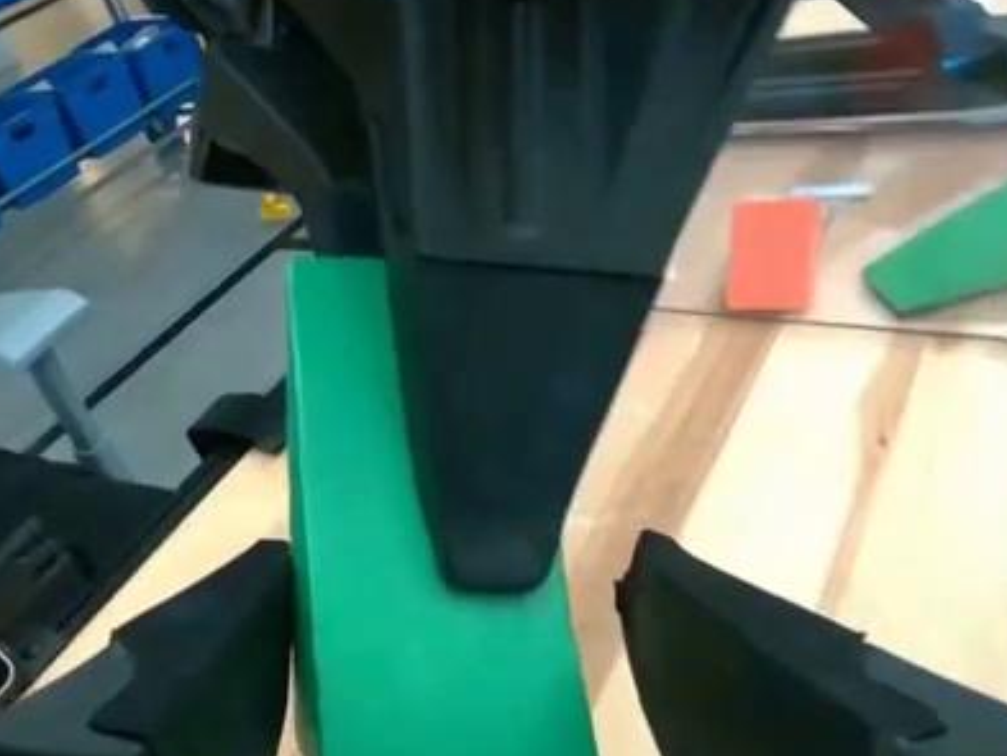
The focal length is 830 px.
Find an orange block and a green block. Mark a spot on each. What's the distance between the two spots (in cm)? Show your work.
Orange block: pixel (775, 221), depth: about 31.0 cm
Green block: pixel (444, 703), depth: about 8.7 cm
Gap across the image: about 17.5 cm
Depth gap = 31.0 - 8.7 = 22.3 cm
Total distance = sqrt(gap across the image^2 + depth gap^2) = sqrt(17.5^2 + 22.3^2) = 28.3 cm
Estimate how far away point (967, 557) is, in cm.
22.0
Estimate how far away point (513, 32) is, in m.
0.07
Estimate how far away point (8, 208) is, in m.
2.94
